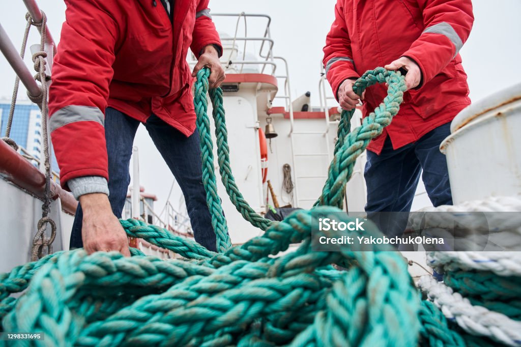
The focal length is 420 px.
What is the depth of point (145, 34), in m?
1.677
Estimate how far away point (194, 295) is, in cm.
81.7
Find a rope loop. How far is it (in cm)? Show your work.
Pixel: (43, 238)
Opposite edges: (36, 260), (49, 217)
Size in the image = √((49 - 36)² + (260 - 217)²) = 45 px
Real size ≈ 16.2 cm
Depth = focal length · real size / size in the image = 420 · 16.2 / 45 = 151.2 cm
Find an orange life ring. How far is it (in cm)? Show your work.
Pixel: (263, 155)
Opposite edges: (261, 128), (265, 182)
Size in the image = √((265 - 261)² + (182 - 128)²) = 54 px
Real size ≈ 63.0 cm
Depth = focal length · real size / size in the image = 420 · 63.0 / 54 = 490.0 cm
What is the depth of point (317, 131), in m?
5.874
